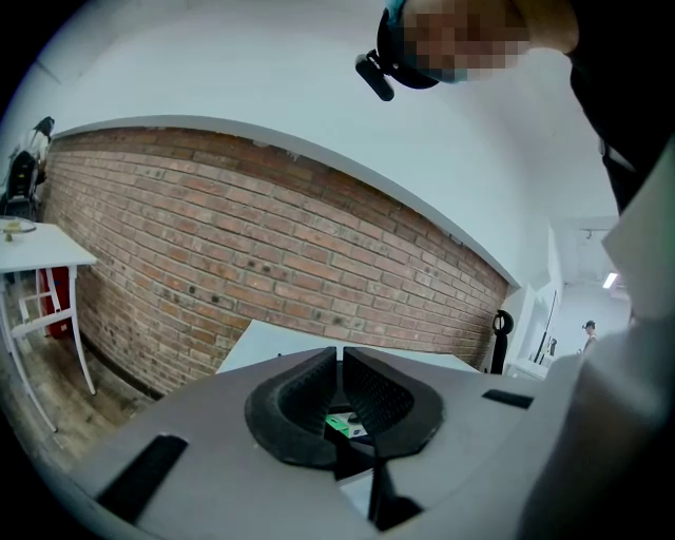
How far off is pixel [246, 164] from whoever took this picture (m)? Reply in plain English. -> In camera coordinates, pixel [246, 164] has a depth of 0.511 meters.
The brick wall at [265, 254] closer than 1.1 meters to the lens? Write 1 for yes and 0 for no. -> 1
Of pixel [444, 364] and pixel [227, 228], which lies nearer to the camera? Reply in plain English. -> Of pixel [444, 364] and pixel [227, 228], the shallower in depth is pixel [227, 228].
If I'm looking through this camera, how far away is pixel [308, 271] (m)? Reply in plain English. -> From where the picture was taken, pixel [308, 271] is about 0.612 meters away.
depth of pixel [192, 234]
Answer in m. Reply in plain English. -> The photo places pixel [192, 234] at a depth of 0.481 meters.
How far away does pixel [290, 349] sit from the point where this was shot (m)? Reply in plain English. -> Along the camera's viewing axis, pixel [290, 349] is 0.484 meters out.
